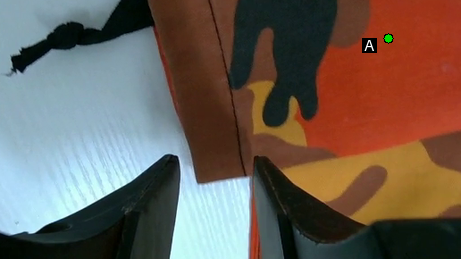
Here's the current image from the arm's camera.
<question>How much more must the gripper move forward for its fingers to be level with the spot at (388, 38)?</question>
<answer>About 4.0cm.</answer>
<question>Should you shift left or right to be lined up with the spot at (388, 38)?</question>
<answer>From what I can see, right.</answer>
